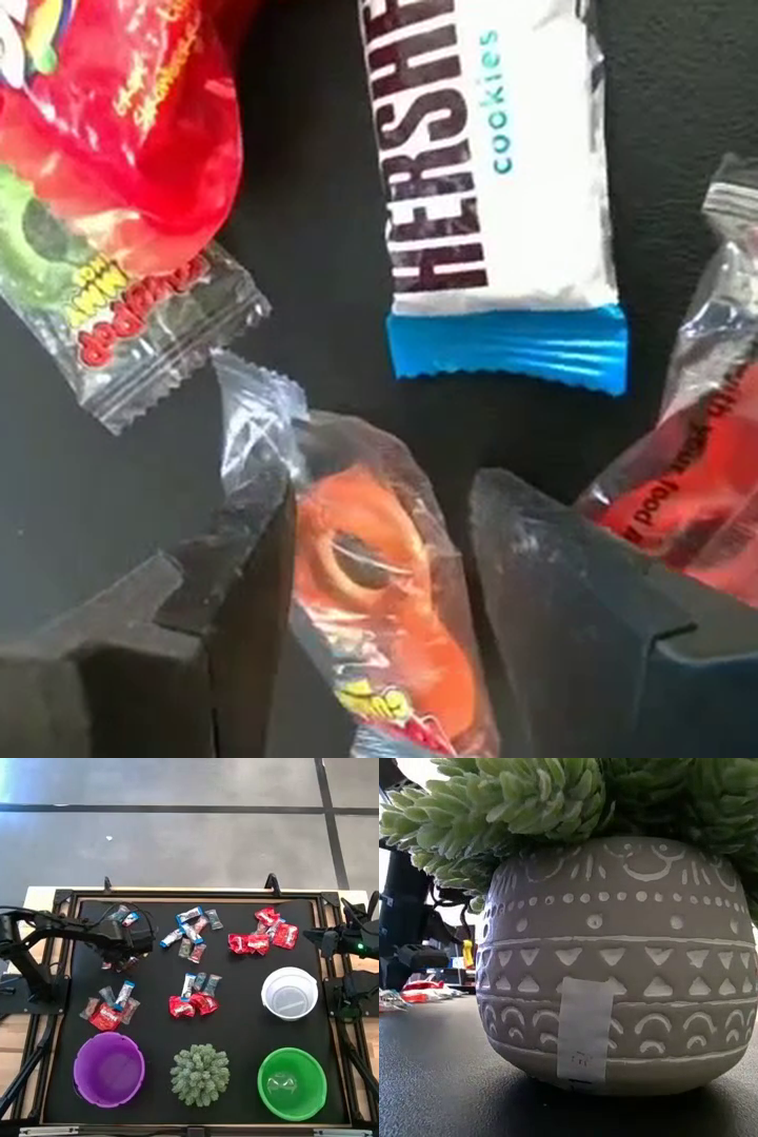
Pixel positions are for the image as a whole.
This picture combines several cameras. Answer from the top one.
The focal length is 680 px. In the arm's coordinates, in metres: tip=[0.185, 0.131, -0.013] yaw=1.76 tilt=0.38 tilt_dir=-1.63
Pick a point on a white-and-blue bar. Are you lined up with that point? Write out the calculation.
White-and-blue bar: at (487, 177)
Going straight down, the gripper lands at: (395, 503)
Gap right in the image ≈ 0.013 m
Gap up in the image ≈ 0.050 m
Image right, in the arm's axes = (cos(yaw), sin(yaw)) = (cos(1.76), sin(1.76)) = (-0.188, 0.982)
Image up, in the arm's axes = (-sin(yaw), cos(yaw)) = (-0.982, -0.188)
Move = gap right * image right + gap up * image up = 0.013 * (-0.188, 0.982) + 0.050 * (-0.982, -0.188) = (-0.052, 0.003) m
Target = tip + move = (0.185, 0.131) + (-0.052, 0.003) = (0.133, 0.134) m
Distance to move = sqrt((-0.052)^2 + 0.003^2) = 0.052 m
Lined up (within 0.02 m)? 0.052 >= 0.02, so no
